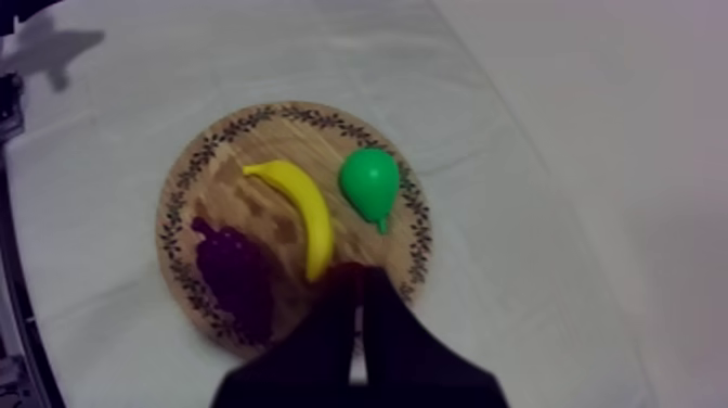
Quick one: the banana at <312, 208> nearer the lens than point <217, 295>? no
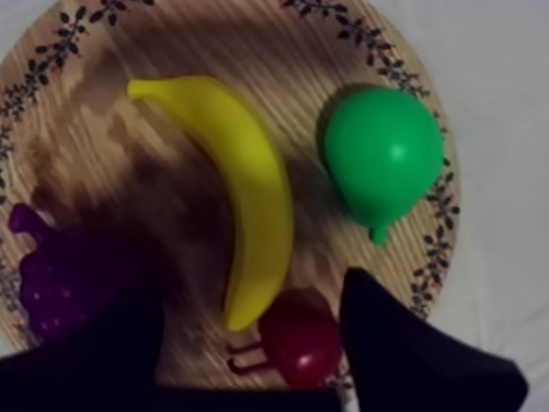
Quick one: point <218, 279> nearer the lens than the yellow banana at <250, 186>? no
